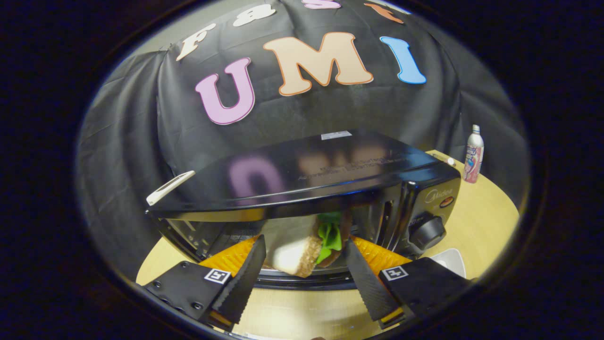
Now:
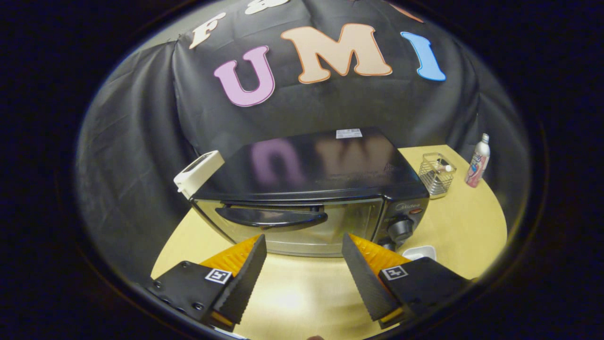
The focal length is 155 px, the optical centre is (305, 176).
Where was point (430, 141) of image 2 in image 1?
[419, 147]
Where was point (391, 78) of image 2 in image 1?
[372, 86]
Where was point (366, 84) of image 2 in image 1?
[348, 94]
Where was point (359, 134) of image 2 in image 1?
[348, 134]
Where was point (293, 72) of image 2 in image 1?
[273, 84]
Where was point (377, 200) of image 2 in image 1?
[397, 190]
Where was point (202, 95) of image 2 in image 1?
[183, 111]
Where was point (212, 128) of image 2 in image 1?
[191, 147]
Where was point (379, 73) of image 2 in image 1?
[360, 82]
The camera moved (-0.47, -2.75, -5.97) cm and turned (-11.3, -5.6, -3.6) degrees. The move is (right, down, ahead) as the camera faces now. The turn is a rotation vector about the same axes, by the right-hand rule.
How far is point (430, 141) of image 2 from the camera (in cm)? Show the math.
Same point in image 1: (419, 147)
Lens distortion: too large to triangulate
Depth ~ 51.9 cm
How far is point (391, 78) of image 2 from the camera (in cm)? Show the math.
Same point in image 1: (372, 86)
Lens distortion: too large to triangulate
Depth ~ 40.0 cm
